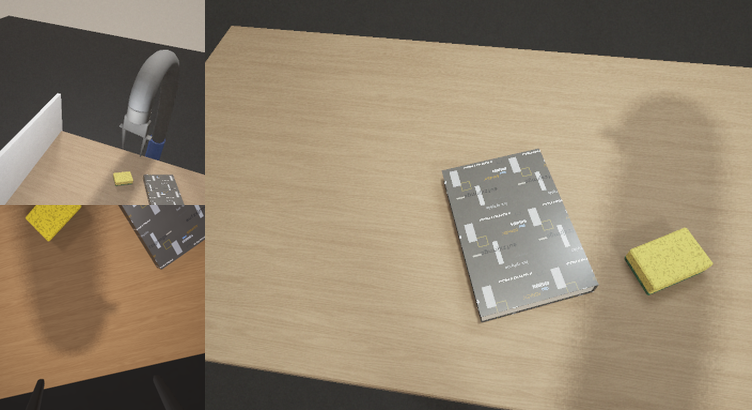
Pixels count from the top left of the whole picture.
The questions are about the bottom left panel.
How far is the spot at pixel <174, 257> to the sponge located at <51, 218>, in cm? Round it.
24 centimetres.
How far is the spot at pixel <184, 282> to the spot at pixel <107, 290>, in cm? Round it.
17 centimetres.
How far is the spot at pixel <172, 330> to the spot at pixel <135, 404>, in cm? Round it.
151 centimetres.
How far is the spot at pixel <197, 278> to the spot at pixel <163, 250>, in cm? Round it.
12 centimetres.
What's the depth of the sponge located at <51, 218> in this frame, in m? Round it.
0.36 metres.
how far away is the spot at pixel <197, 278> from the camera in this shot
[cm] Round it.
46 centimetres.
